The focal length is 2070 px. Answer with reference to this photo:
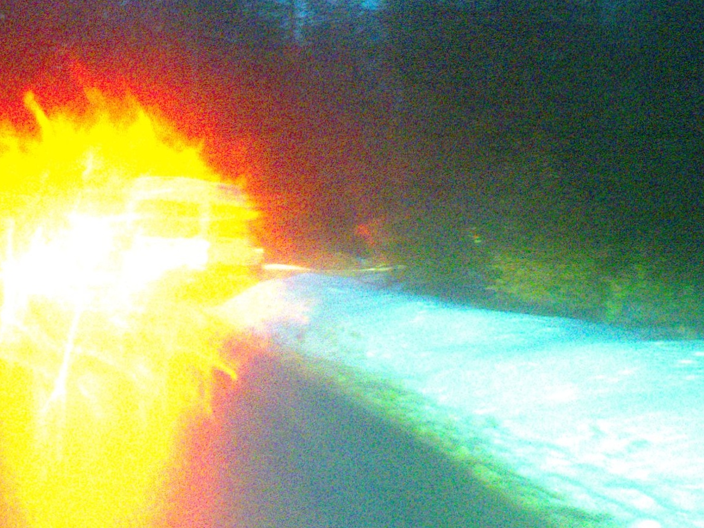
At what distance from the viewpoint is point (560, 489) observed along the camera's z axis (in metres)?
11.8

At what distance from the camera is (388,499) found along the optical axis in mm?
11436

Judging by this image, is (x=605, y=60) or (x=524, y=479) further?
(x=605, y=60)

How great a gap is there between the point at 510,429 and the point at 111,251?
39.8ft

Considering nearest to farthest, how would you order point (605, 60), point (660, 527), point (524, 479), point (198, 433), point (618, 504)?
1. point (660, 527)
2. point (618, 504)
3. point (524, 479)
4. point (198, 433)
5. point (605, 60)

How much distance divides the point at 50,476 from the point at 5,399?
549cm

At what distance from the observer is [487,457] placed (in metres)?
13.1

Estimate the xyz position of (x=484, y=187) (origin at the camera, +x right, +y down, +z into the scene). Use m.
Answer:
(2.24, -1.28, 34.83)

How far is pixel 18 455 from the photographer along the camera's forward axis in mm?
13599

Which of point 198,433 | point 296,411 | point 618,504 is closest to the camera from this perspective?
point 618,504

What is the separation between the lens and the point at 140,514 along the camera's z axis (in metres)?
10.7

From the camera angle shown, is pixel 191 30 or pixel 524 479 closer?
pixel 524 479

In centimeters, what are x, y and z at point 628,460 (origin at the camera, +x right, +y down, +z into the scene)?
(169, 119, 1253)

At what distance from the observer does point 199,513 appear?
10681mm

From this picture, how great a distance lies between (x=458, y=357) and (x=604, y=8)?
1793 centimetres

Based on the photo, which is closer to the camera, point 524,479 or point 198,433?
point 524,479

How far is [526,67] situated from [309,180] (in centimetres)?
4086

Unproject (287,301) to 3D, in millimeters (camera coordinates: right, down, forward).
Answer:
(-1063, 610, 33971)

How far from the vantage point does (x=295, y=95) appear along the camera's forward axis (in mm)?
74130

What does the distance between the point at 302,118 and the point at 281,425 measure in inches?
2312

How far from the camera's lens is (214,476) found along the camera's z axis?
12.5 m

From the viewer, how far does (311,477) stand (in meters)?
12.4

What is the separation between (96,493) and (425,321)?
12027 millimetres
